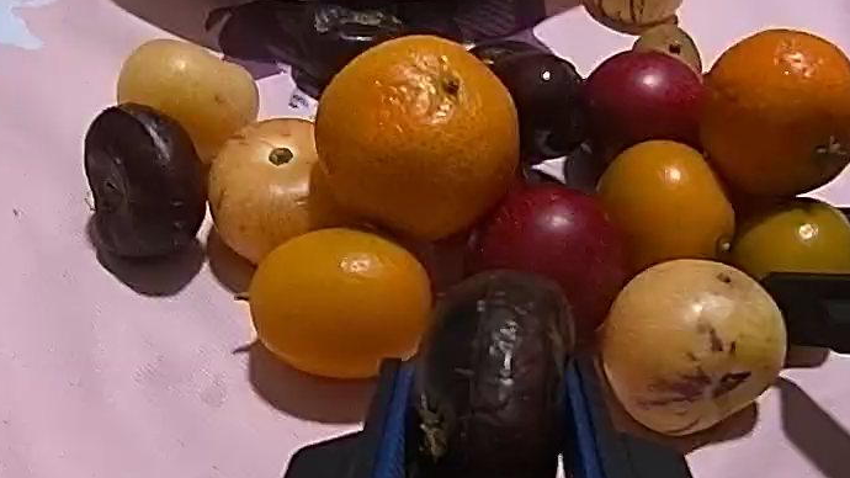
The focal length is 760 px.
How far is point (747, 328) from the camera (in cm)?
15.4
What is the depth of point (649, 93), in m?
0.21
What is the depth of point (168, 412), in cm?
16.2
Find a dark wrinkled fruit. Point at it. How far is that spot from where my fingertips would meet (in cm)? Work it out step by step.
Where the fingertips would meet: pixel (482, 395), depth ≈ 13.1 cm
Dark wrinkled fruit: pixel (490, 403), depth ≈ 9.5 cm
Ahead = object depth − fingertip depth = 9.5 − 13.1 = -3.6 cm
Right of the fingertips ≈ 0.1 cm
Down from the fingertips ≈ -0.8 cm
Straight-line distance = √(ahead² + right² + down²) = √((-3.6)² + 0.1² + (-0.8)²) = 3.7 cm
